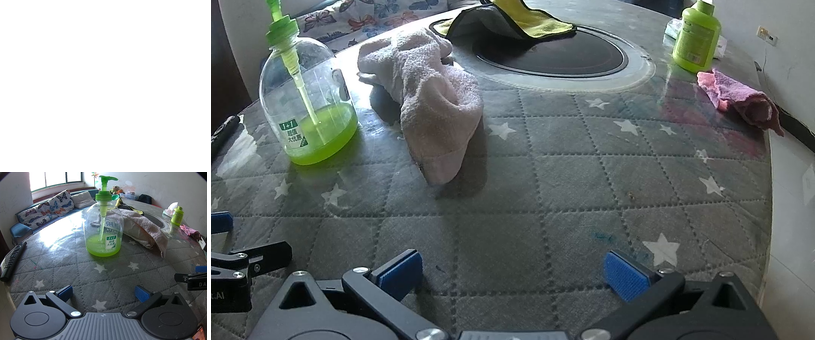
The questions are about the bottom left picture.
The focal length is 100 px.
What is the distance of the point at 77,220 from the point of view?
35.6cm

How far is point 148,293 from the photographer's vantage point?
9.9 cm

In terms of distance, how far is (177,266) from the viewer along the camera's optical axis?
18.7 centimetres

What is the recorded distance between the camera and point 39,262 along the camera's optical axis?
0.635ft

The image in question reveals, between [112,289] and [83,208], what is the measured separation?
192.6 centimetres

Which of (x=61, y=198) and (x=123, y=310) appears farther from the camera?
(x=61, y=198)

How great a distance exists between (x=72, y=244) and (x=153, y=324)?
9.39 inches

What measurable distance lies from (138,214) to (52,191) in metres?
2.581

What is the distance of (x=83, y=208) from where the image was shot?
1.630 metres

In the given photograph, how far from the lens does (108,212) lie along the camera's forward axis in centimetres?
14.9

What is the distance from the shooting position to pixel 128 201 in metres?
0.714

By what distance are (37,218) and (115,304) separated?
1587 millimetres

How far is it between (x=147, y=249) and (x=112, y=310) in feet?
0.577

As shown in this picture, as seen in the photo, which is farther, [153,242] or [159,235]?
[153,242]

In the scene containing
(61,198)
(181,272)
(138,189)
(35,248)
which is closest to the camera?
(181,272)

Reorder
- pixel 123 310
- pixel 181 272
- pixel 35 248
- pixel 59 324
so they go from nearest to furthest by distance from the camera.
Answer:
pixel 59 324
pixel 123 310
pixel 181 272
pixel 35 248

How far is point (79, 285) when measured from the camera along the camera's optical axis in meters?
0.156

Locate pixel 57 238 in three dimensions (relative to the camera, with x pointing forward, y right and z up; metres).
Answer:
(0.261, -0.142, 0.076)

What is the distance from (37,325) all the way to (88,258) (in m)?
0.169

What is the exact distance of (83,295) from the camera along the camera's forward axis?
0.472 ft

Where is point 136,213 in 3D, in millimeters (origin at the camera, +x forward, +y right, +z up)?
(228, 88, 136)

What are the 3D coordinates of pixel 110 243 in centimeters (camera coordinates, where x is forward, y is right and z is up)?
(17.6, 1.2, 3.8)
